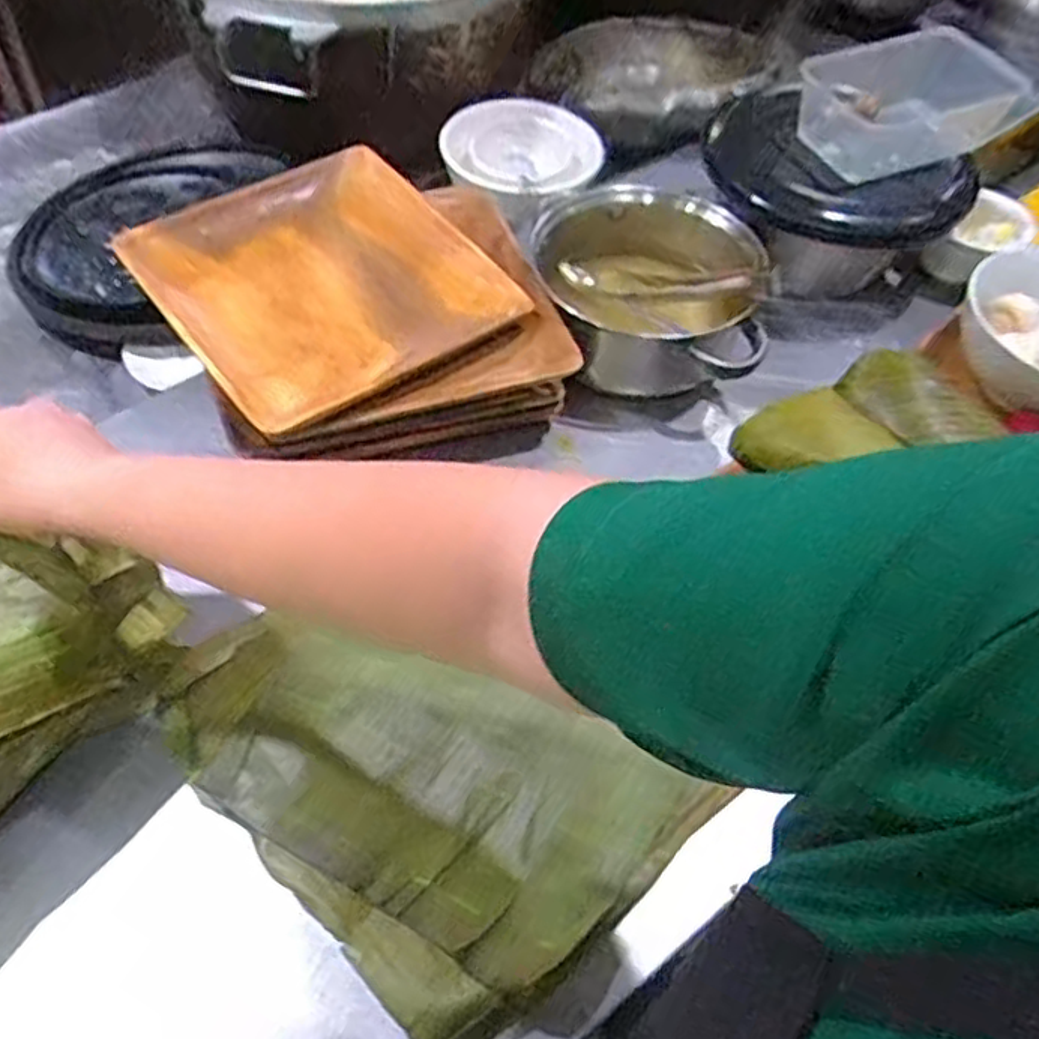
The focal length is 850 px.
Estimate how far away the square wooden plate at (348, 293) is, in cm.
72.1
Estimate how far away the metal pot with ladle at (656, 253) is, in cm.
75.0
